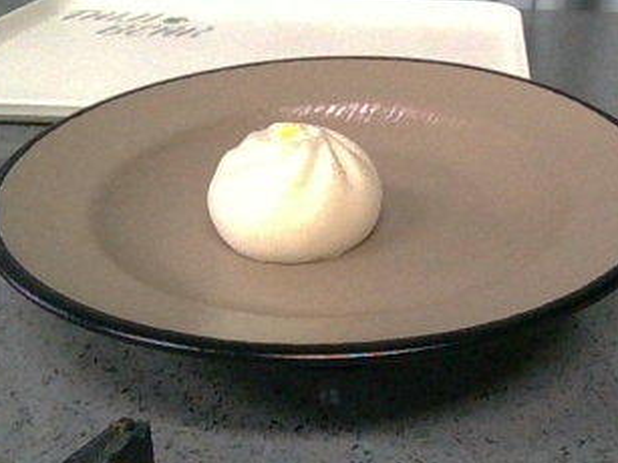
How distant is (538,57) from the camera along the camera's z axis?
552 mm

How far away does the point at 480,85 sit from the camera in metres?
0.345

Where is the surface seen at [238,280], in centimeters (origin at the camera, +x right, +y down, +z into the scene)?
(-2.3, 1.7, 27.7)

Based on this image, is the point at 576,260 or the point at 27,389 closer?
the point at 576,260

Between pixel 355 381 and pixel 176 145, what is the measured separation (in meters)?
0.133

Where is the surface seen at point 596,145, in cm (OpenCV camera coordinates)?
(10.7, -3.2, 28.9)

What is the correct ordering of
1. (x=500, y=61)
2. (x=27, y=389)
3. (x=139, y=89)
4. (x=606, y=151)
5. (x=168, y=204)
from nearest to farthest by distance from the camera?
(x=27, y=389), (x=606, y=151), (x=168, y=204), (x=139, y=89), (x=500, y=61)

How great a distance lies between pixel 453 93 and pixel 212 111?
0.104 meters

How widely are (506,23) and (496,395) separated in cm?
42.6

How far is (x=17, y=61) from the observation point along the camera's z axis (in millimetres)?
566

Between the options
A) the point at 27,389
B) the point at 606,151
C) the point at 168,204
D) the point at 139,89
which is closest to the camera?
the point at 27,389

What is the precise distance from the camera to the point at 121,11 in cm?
68.4

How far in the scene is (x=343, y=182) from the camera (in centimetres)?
26.0

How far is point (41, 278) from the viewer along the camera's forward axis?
218mm

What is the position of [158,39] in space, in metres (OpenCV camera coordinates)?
(-0.109, -0.140, 0.608)

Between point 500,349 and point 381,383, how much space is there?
4.3cm

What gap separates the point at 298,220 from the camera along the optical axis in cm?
25.4

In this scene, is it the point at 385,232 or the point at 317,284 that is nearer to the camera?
the point at 317,284

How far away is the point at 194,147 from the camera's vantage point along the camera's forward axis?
13.13 inches

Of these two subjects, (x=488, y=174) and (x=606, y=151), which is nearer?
(x=606, y=151)

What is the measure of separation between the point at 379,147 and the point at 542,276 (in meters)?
0.136

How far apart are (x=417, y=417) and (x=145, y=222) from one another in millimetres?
124

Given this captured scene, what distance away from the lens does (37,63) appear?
1.840 feet
